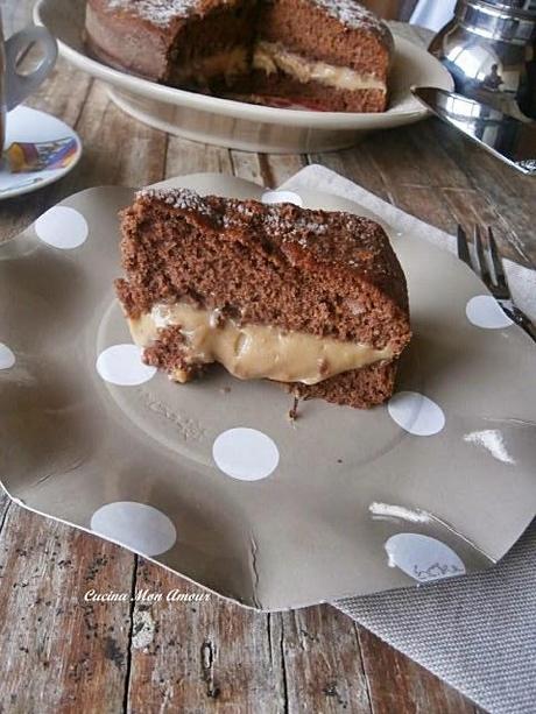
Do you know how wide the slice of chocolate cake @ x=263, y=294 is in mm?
roughly 60 millimeters

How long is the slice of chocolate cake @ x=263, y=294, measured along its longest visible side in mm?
About 100 millimeters.

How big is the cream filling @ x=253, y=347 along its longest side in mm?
I'd put the cream filling @ x=253, y=347 at 89 millimeters.

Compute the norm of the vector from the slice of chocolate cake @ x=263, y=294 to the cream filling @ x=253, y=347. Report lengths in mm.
About 19 millimeters apart.

